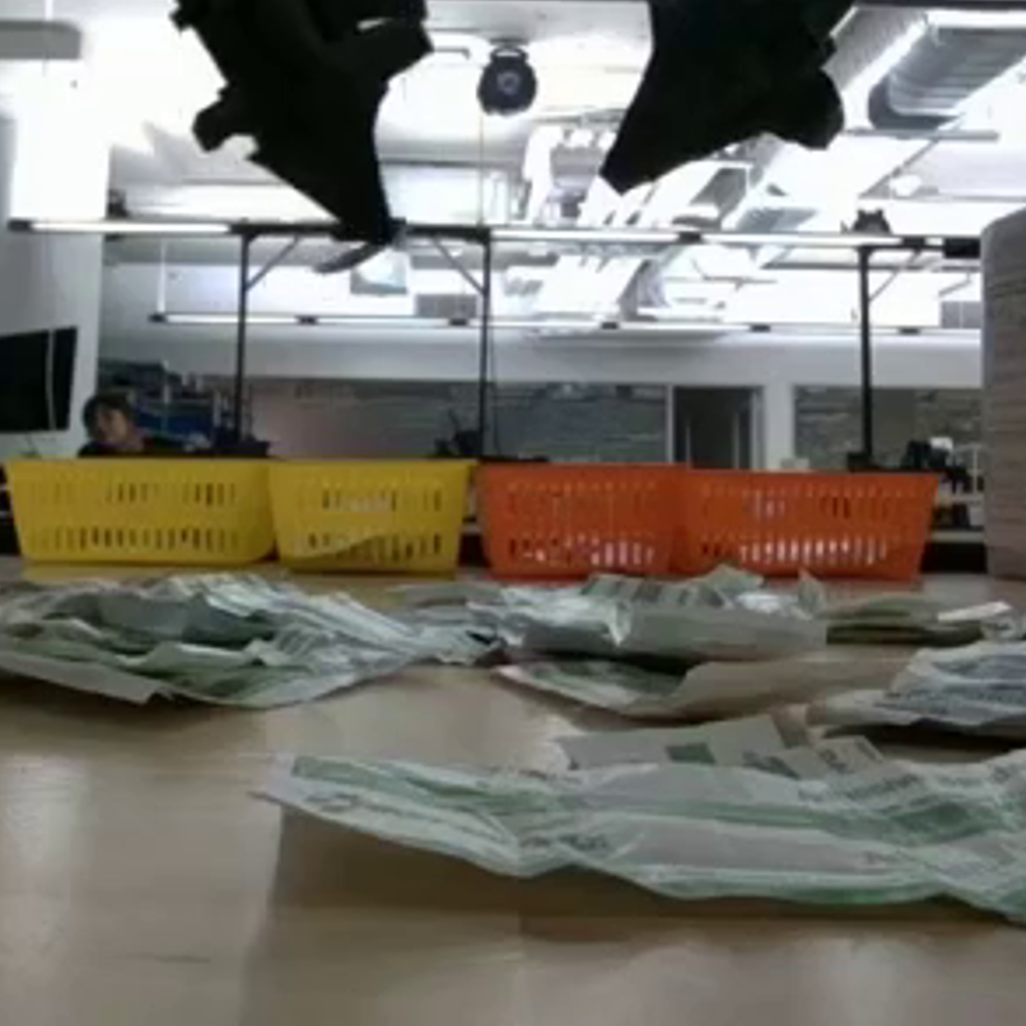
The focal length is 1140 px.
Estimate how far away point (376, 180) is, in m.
0.571
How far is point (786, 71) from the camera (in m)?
0.493
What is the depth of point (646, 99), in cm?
47.8
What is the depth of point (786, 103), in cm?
54.5
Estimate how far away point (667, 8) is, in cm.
45.6
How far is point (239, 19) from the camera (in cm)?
51.9
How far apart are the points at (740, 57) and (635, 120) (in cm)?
5.5
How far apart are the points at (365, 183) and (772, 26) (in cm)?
20.9
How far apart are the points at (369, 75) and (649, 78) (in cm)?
11.7
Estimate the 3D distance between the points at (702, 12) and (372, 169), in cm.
18.4
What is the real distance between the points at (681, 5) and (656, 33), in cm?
1.8
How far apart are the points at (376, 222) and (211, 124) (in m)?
0.103
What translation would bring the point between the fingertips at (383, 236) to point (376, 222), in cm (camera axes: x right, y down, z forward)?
-0.3, -0.6, -1.0
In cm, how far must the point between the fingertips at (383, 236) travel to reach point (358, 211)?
2.4
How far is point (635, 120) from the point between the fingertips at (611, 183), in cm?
2.9
